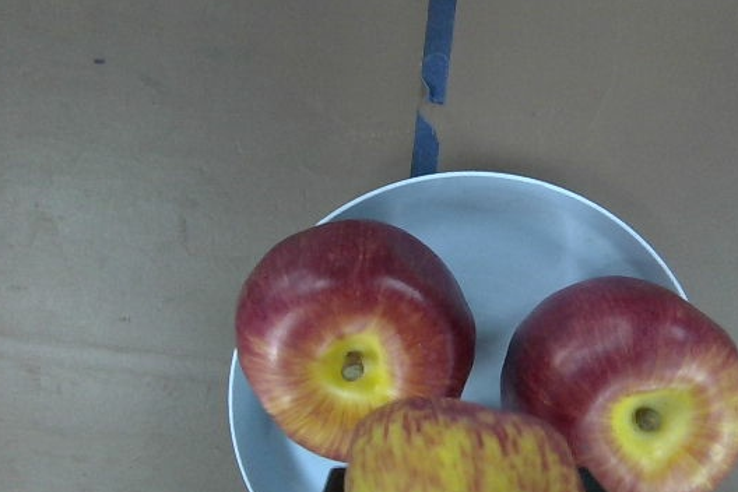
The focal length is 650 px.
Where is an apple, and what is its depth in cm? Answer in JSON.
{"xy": [615, 361], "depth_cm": 19.4}
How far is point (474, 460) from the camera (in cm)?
13.5
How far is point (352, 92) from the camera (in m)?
0.25
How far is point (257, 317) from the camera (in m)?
0.19
